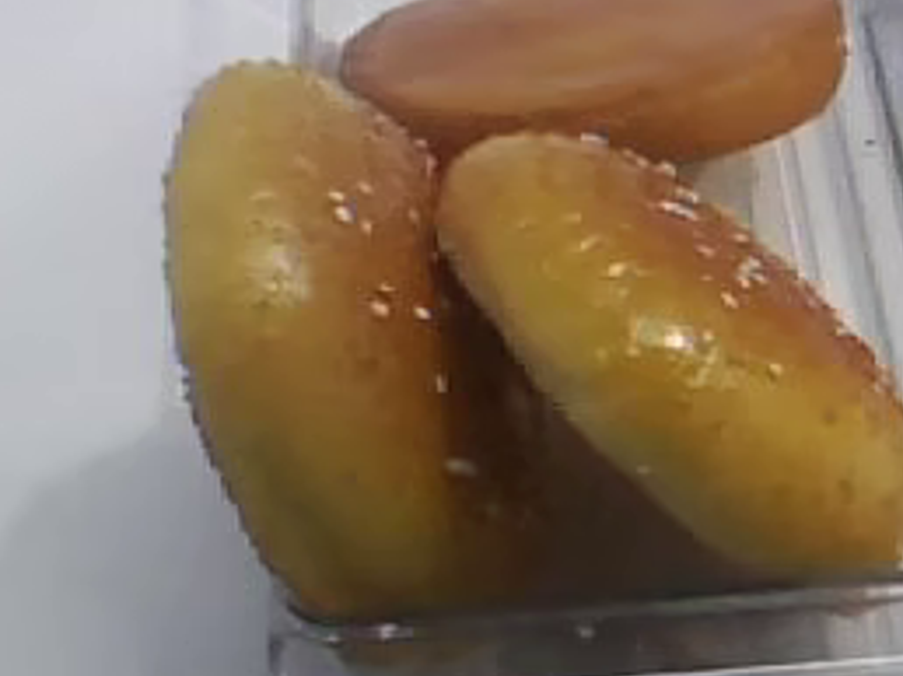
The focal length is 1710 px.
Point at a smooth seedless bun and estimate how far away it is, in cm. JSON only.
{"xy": [593, 43], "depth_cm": 30.8}
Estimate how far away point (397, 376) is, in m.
0.233
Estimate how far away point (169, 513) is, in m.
0.316
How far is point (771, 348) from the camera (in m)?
0.231
